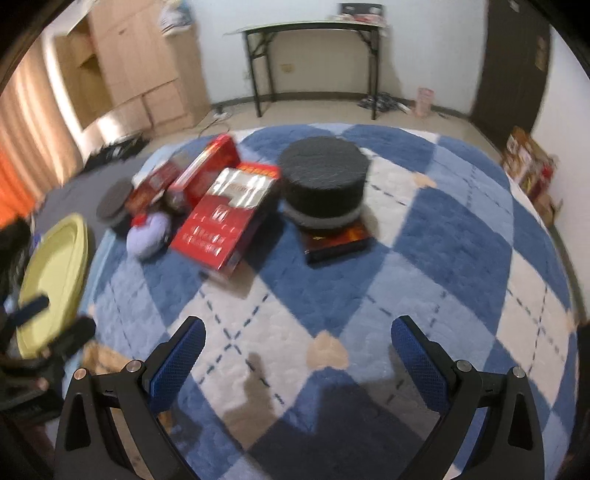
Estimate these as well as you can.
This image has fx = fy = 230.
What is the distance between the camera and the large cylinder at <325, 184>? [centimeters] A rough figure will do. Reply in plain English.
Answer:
Around 14 cm.
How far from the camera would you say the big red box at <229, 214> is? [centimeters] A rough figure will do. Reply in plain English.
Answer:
Maybe 17 cm.
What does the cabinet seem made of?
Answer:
Wood or wood laminate.
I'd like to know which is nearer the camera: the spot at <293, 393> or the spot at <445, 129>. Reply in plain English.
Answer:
The spot at <293, 393>, it seems.
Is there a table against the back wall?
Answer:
Yes, a table stands against the back wall.
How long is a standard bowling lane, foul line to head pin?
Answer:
It is 60 feet, or about 18.3 metres.
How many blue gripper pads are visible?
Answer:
There are two blue gripper pads.
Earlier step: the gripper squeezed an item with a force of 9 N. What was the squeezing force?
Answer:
The squeezing force was 9 N.
